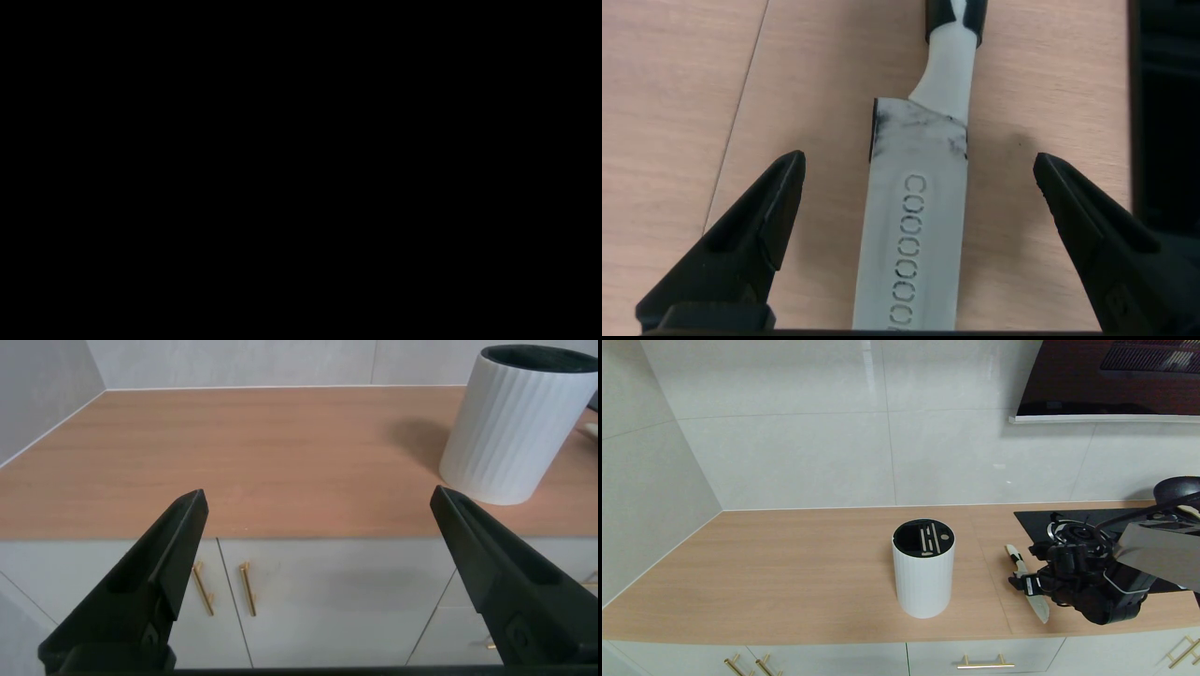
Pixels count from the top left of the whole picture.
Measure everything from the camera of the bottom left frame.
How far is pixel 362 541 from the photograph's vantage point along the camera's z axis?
0.44 meters

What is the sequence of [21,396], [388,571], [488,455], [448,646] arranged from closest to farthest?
[488,455] → [388,571] → [21,396] → [448,646]

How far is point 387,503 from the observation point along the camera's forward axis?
459 mm

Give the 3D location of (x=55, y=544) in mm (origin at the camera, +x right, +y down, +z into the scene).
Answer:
(-362, 54, 455)

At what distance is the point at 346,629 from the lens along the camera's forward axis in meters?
0.66

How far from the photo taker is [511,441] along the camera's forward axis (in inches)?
15.55

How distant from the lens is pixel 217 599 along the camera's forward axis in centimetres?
56.8

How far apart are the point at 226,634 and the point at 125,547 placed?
0.34 m

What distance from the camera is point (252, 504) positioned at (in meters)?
0.46

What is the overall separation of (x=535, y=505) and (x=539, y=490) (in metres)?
0.05

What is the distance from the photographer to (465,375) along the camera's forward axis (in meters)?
0.83

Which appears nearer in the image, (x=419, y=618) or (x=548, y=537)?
(x=548, y=537)

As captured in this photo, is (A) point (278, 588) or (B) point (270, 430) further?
(B) point (270, 430)

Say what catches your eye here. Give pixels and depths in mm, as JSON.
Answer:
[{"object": "cabinet doors", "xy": [326, 611], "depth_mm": 602}]

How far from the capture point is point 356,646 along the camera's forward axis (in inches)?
28.69

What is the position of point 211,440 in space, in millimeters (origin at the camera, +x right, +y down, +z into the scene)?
(-175, -142, 626)

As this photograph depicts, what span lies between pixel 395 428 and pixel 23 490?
69.8 cm

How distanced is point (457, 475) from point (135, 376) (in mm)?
868
